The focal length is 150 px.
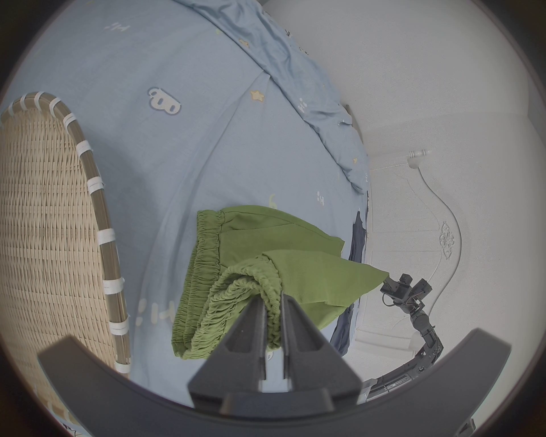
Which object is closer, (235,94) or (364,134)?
(235,94)

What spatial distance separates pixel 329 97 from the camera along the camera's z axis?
434 millimetres

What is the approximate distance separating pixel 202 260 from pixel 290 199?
0.700ft

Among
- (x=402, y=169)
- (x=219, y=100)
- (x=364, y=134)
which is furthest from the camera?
(x=364, y=134)

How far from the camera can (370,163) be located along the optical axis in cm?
110.0

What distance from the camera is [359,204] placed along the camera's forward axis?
805 millimetres

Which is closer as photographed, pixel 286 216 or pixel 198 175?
pixel 198 175

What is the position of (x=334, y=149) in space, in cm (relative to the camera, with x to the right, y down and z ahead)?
(23.4, -26.3, 50.7)

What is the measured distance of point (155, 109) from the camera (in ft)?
0.41

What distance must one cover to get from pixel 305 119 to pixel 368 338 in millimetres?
1200

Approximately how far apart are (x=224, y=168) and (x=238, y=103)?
13.5 cm

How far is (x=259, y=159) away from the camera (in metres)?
0.25

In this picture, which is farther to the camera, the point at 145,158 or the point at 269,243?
the point at 269,243

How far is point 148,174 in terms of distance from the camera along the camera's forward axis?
0.13m

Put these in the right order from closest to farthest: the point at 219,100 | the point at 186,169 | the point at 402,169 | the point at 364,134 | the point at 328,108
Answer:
1. the point at 186,169
2. the point at 219,100
3. the point at 328,108
4. the point at 402,169
5. the point at 364,134

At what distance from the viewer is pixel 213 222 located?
0.17 metres

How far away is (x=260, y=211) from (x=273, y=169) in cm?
9.8

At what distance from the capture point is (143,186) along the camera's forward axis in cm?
12.3

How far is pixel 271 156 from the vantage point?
274 millimetres

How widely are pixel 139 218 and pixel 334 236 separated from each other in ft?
1.64

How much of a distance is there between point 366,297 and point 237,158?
3.517 feet

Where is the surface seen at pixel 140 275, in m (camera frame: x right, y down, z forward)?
(-0.134, 0.058, 0.113)

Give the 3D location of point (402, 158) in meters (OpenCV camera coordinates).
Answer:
(1.044, -0.489, 0.901)
